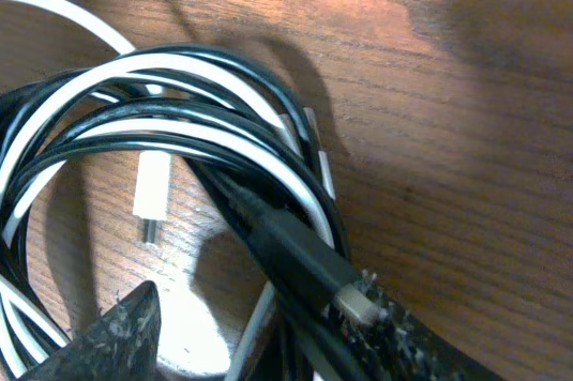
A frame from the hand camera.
**If the black plug @ (317, 262) started tipping sideways toward the white plug @ (150, 201), which side of the black plug @ (317, 262), left or right as the camera sees it, would need a brace?**
left

**If the column index for the white plug @ (150, 201) were accidentally copied from the black plug @ (317, 262), would it be too large or too small, with columns numbered left to right?**
too large

**Suppose a haze effect is added that grows stronger toward the top of the picture; which of the white plug @ (150, 201) or the black plug @ (317, 262) looks hazier?**
the white plug

**If the camera were focused on the white plug @ (150, 201), would switching to the black plug @ (317, 262) mean focusing farther away?**
no

